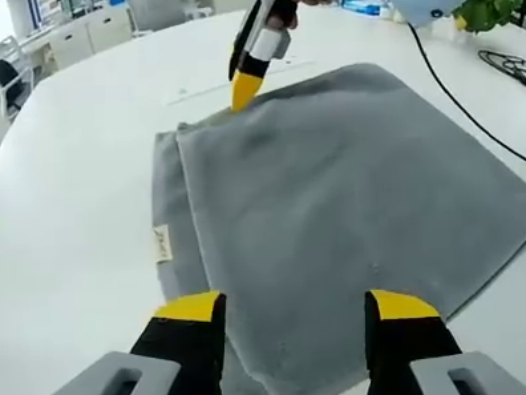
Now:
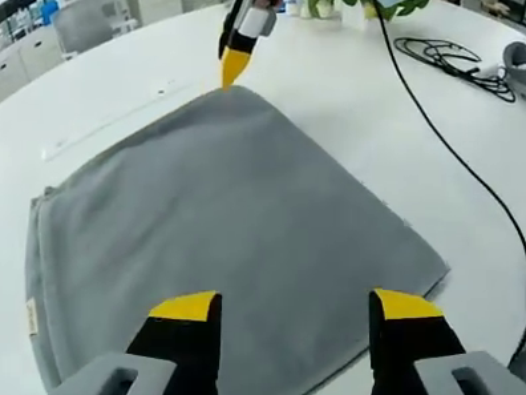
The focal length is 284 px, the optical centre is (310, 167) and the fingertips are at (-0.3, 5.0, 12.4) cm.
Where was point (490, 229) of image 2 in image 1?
out of view
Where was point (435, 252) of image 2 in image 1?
out of view
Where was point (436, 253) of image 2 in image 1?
out of view
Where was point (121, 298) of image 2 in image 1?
[286, 228]
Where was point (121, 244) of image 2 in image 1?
[288, 176]
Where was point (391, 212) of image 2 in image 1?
[507, 171]
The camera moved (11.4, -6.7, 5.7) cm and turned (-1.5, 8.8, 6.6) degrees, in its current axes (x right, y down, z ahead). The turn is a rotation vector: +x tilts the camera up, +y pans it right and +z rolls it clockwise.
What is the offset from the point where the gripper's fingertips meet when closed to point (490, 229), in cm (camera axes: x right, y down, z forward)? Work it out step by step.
Same point in image 1: out of view, so can't triangulate
Depth by eye ≈ 25.1 cm
Right of the camera ≈ 19.1 cm
Down from the camera ≈ 6.5 cm
From the fingertips = (right, down, depth) - fingertips = (19.1, 6.5, 25.1) - (-0.3, 5.0, 12.4) = (19.4, 1.5, 12.7) cm
Between the fingers? no
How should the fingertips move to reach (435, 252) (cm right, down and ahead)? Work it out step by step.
Same point in image 1: out of view, so can't triangulate
Depth by eye ≈ 21.8 cm
Right of the camera ≈ 10.6 cm
Down from the camera ≈ 7.2 cm
From the fingertips = (right, down, depth) - fingertips = (10.6, 7.2, 21.8) - (-0.3, 5.0, 12.4) = (10.9, 2.2, 9.4) cm
Between the fingers? no
